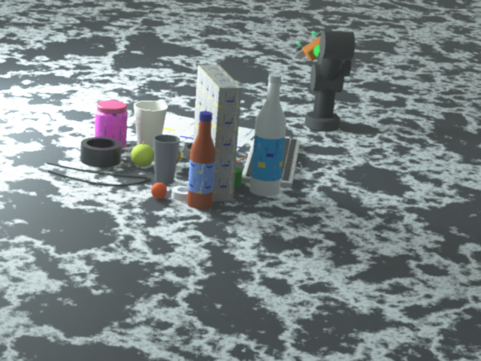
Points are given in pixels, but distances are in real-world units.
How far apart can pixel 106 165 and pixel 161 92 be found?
2.393ft

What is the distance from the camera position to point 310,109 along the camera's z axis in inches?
139.62

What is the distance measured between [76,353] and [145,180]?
0.876 meters

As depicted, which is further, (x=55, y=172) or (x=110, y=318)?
(x=55, y=172)

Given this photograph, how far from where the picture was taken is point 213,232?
8.464ft

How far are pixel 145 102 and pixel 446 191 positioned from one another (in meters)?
0.848

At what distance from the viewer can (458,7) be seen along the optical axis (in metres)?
5.280

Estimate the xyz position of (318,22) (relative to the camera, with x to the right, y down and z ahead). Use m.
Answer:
(0.324, -0.657, 4.727)

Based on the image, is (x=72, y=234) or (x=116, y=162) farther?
(x=116, y=162)

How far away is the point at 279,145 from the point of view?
277.6 cm

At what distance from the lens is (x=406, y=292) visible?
7.739ft

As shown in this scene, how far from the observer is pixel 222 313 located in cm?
220.6

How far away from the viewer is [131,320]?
2.151 metres

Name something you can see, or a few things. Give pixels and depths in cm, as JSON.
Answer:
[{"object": "bottle", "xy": [202, 165], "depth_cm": 266.3}]

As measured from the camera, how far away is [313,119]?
3337mm

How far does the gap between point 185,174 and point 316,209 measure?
0.375 m

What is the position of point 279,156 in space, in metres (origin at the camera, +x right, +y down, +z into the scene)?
(0.095, -0.058, 2.789)

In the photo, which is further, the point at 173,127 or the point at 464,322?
the point at 173,127
